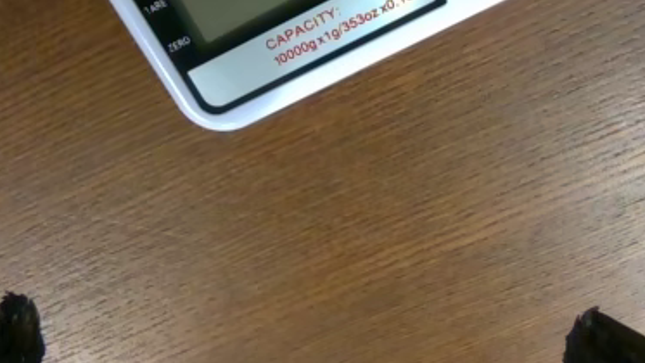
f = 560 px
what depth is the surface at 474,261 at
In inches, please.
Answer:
Around 7.3 in.
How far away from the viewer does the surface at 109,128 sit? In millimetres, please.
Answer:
Around 164 mm.
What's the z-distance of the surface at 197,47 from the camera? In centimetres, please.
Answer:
Around 13.9 cm.
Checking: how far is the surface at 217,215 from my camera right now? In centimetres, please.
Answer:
Around 17.6 cm.
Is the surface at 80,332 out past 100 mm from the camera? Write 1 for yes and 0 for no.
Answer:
1
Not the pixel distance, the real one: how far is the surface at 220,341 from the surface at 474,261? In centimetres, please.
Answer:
Around 8.9 cm.
